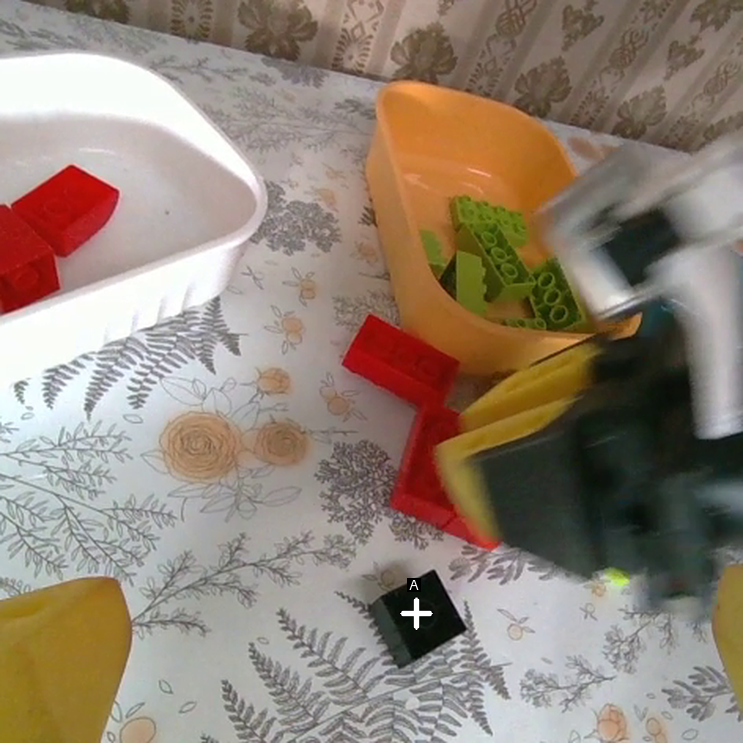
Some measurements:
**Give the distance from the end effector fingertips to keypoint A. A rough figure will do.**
roughly 20 cm

